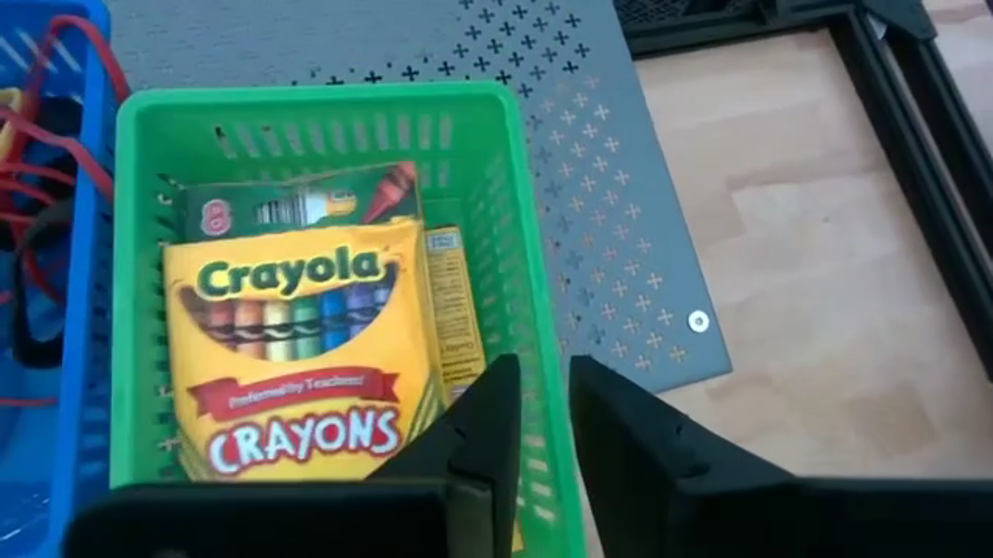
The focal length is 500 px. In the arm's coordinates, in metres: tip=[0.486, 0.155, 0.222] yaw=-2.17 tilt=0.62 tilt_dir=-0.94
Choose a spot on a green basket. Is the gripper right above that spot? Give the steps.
Green basket: pixel (311, 115)
Where the gripper would land: (439, 393)
Gap right in the picture: about -0.059 m
Gap up in the picture: about 0.078 m
Picture right, in the arm's axes = (cos(yaw), sin(yaw)) = (cos(-2.17), sin(-2.17)) = (-0.564, -0.826)
Picture up, in the arm's axes = (-sin(yaw), cos(yaw)) = (0.826, -0.564)
Move = gap right * picture right + gap up * picture up = -0.059 * (-0.564, -0.826) + 0.078 * (0.826, -0.564) = (0.098, 0.005) m
Target = tip + move = (0.486, 0.155) + (0.098, 0.005) = (0.584, 0.160) m
Distance to move = sqrt(0.098^2 + 0.005^2) = 0.098 m
Lined up (within 0.02 m)? 0.098 >= 0.02, so no
